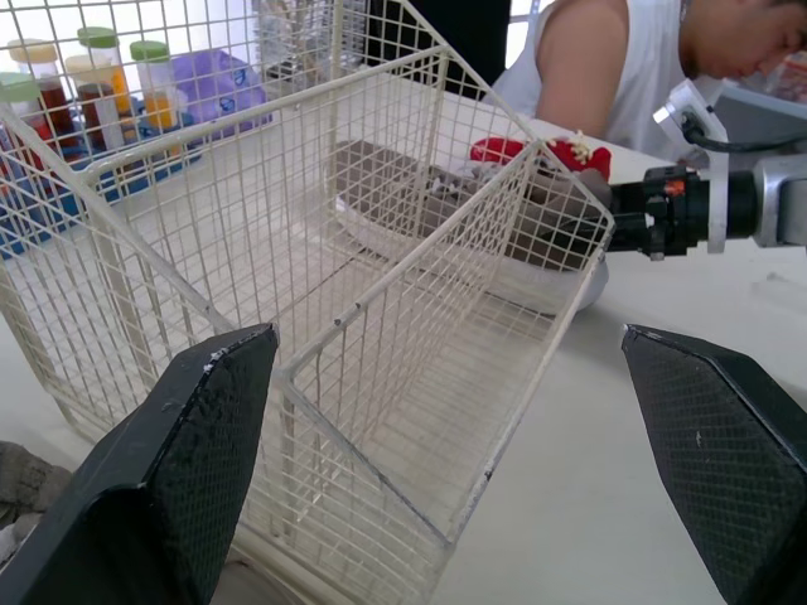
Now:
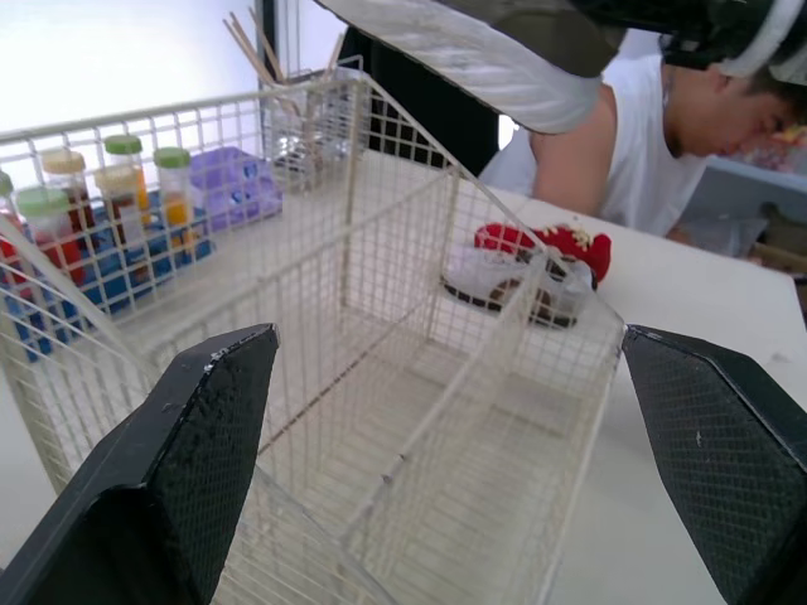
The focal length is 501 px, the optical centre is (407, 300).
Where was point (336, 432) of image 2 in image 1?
[316, 326]
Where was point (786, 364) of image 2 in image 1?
[780, 282]
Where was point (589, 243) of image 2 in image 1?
[588, 157]
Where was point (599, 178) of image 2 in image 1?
[606, 97]
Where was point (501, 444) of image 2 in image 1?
[482, 343]
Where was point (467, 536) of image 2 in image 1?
[441, 422]
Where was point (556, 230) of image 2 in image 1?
[555, 142]
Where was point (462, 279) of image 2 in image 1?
hidden
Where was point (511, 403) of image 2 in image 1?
[495, 307]
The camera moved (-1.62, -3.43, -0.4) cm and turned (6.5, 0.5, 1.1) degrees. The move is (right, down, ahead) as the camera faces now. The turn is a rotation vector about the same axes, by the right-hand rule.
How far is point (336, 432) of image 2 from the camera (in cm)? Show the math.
Same point in image 1: (316, 326)
Lens distortion: small
Without the rotation = (316, 326) rotated by (-6.5, -0.5, -1.1) degrees = (311, 385)
Parallax in y = 385 - 432 = -47 px
Pixels from centre = 385 - 300 = 85 px
Depth = (focal length * move down - pixels from centre * move ahead) / parallax = (501 * (-3.43) - 85 * (-0.4)) / (-47) = (-1718.43 - (-34)) / (-47) = -1684.43 / (-47) = 35.8 cm
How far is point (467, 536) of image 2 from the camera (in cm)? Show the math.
Same point in image 1: (441, 422)
Lens distortion: small
Without the rotation = (441, 422) rotated by (-6.5, -0.5, -1.1) degrees = (441, 483)
Parallax in y = 483 - 536 = -53 px
Pixels from centre = 483 - 300 = 183 px
Depth = (focal length * move down - pixels from centre * move ahead) / parallax = (501 * (-3.43) - 183 * (-0.4)) / (-53) = (-1718.43 - (-73.2)) / (-53) = -1645.23 / (-53) = 31.0 cm
